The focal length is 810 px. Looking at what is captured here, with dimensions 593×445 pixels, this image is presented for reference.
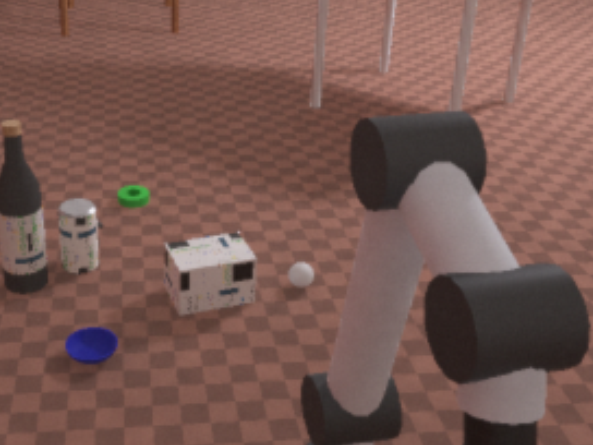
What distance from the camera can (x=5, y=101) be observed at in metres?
2.114

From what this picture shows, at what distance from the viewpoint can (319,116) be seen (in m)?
2.136

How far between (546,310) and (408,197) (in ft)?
0.474

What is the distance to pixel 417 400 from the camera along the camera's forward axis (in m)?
1.210

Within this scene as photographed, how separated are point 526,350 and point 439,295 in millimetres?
75

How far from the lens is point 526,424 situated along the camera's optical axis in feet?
2.197

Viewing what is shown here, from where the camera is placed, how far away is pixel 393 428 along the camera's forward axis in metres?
0.969

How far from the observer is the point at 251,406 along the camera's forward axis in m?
1.165

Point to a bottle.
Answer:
(20,217)

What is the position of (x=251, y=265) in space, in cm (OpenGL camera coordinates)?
(-7.6, -6.9, -134.6)

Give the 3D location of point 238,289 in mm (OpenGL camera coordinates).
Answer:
(-98, -110, -1358)

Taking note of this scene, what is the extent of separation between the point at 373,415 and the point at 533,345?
349mm

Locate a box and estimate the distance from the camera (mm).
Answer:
(210,273), 1320 mm

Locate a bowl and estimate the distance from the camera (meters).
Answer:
(92, 345), 1.242 meters

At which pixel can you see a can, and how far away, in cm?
(79, 236), 137.5 cm

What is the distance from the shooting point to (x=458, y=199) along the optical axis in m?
0.700

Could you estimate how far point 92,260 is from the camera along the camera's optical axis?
4.639ft
